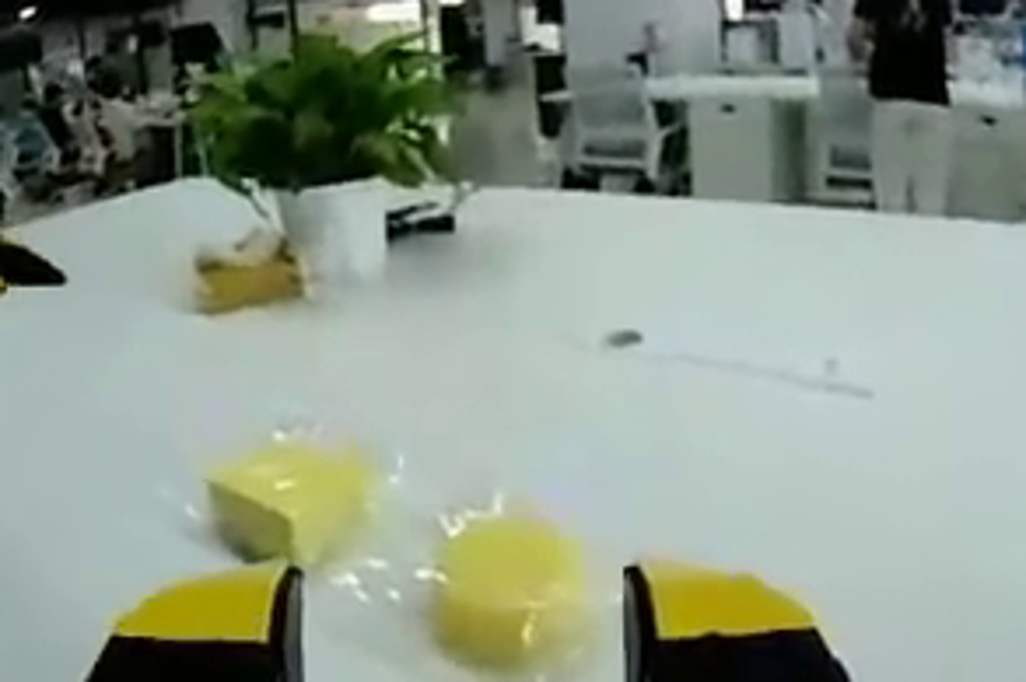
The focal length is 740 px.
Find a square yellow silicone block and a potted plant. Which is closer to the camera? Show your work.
Square yellow silicone block: pixel (288, 501), depth ≈ 41.5 cm
Potted plant: pixel (320, 127), depth ≈ 87.8 cm
Compare the depths: 41.5 < 87.8
Answer: square yellow silicone block
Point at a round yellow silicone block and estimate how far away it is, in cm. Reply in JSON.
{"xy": [513, 575], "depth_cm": 33.8}
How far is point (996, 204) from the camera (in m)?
2.493
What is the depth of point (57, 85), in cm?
530.9
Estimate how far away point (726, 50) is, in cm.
558.0
